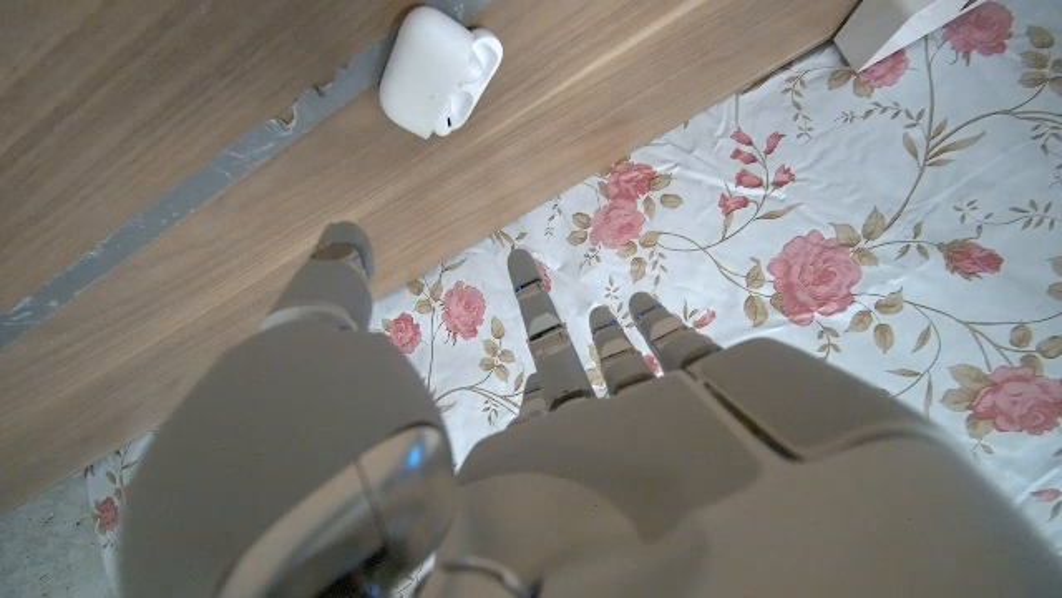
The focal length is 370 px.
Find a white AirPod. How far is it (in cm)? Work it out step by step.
Pixel: (443, 60)
Edges: (391, 52), (479, 96)
Size in pixels = √((479 − 391)² + (96 − 52)²) = 98 px
True size ≈ 4.8 cm
Distance from the camera = focal length × true size / size in pixels = 370 × 4.8 / 98 = 18.1 cm
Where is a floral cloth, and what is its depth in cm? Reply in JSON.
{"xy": [832, 221], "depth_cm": 36.7}
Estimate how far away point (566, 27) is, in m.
0.22
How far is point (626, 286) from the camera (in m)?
0.41
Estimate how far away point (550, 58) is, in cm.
23.6
